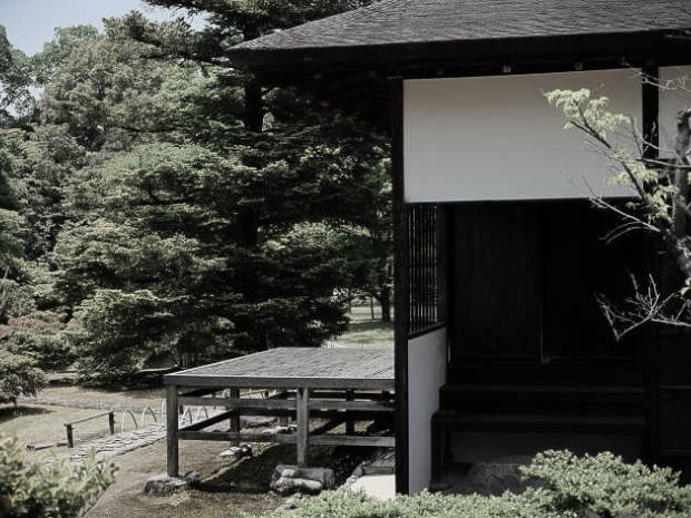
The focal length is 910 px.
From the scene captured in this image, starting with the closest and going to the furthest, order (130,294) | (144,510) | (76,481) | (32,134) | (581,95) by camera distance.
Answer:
(76,481)
(581,95)
(144,510)
(130,294)
(32,134)

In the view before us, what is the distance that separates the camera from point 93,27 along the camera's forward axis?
50.3 meters

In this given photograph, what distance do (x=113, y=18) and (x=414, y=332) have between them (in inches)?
516

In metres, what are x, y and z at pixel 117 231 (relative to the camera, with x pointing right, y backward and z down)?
(-4.65, -18.42, -0.57)

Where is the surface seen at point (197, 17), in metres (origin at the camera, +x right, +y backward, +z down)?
(-3.06, -18.73, -5.01)

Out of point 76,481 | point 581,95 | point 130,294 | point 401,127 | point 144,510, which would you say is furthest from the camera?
point 130,294

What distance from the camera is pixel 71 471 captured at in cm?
429

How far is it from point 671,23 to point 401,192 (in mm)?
2385

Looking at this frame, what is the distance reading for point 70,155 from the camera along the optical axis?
3237cm

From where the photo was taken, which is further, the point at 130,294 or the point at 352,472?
the point at 130,294

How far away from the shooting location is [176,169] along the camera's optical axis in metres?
17.6

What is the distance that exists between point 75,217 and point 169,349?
44.2 feet

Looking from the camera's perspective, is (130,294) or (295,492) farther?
(130,294)

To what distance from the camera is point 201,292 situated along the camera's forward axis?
59.8ft

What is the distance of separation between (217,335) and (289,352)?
4982 millimetres

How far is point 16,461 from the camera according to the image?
413 centimetres

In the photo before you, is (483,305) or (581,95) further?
(483,305)

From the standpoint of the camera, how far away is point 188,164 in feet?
57.9

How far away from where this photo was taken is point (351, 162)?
19.4 m

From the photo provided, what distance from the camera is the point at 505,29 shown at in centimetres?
683

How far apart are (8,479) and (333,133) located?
1476 cm

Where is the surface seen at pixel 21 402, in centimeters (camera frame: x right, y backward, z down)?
(-633, -1766, 281)

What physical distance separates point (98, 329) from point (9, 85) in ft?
97.2
